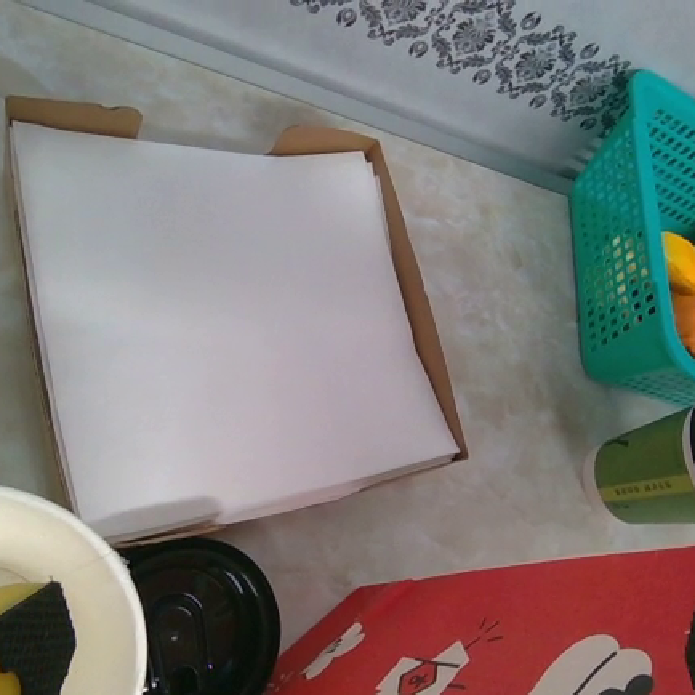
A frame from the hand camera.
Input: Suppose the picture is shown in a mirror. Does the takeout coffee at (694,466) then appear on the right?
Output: No.
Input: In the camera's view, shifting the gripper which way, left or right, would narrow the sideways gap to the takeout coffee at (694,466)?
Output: Right.
